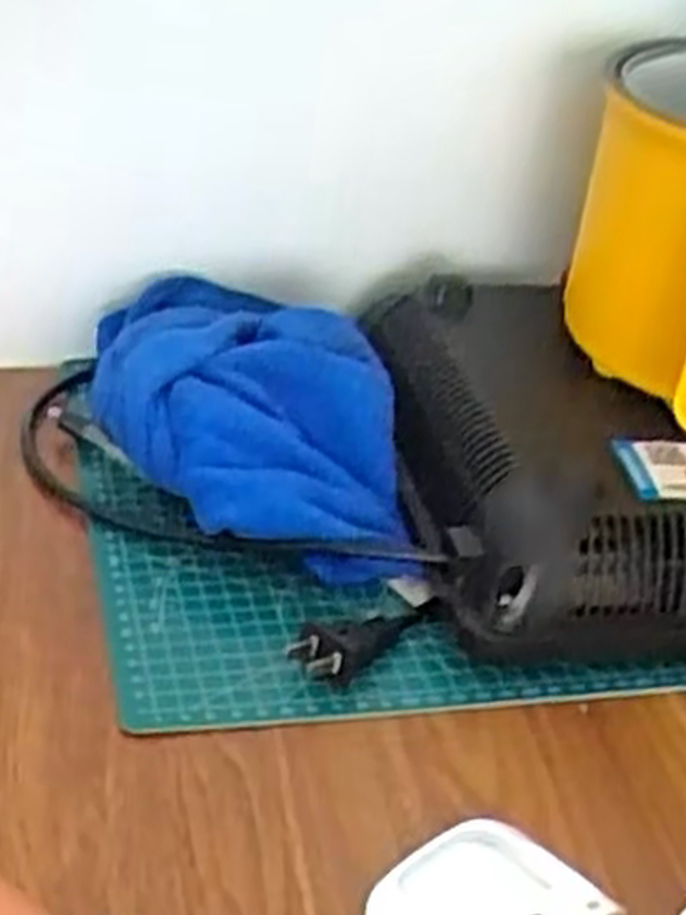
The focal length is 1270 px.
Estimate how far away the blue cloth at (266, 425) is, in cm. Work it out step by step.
Opposite edges: (87, 408), (393, 408)
Actual span ≈ 14.4 cm
Span in the image = 393 - 87 = 306 px
Depth = focal length * actual span / span in the image = 1270 * 14.4 / 306 = 59.8 cm
